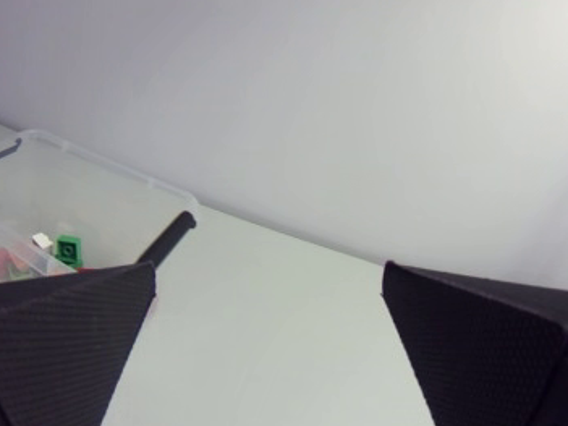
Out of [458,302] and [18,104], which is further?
[18,104]

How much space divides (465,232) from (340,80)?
15.98 inches

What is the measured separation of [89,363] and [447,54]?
65.6 cm

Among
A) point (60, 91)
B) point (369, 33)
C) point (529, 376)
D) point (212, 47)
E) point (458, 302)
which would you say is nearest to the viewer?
point (529, 376)

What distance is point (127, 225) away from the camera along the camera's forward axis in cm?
44.1

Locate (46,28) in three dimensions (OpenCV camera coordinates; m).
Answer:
(-0.520, -0.390, 0.604)

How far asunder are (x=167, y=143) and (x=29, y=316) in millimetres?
696

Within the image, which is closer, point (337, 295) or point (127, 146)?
point (337, 295)

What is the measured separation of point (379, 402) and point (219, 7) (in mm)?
673

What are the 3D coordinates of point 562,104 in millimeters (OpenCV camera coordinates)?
(550, -196, 548)

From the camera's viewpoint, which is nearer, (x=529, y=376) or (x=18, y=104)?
(x=529, y=376)

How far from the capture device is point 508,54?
527 mm

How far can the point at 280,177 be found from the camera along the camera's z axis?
2.301 ft

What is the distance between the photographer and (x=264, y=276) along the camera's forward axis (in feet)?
2.008

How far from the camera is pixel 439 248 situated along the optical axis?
0.731 m

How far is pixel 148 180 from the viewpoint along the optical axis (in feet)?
1.366

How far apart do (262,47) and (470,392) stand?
0.621 m

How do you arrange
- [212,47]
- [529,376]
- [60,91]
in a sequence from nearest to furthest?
[529,376]
[212,47]
[60,91]

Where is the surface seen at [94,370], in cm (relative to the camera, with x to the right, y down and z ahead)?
(-4.0, 3.5, 6.6)

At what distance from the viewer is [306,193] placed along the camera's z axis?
71.1cm

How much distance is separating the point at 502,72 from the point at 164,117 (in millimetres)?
648

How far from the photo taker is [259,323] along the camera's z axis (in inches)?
20.42

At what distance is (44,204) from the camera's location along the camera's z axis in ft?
1.487
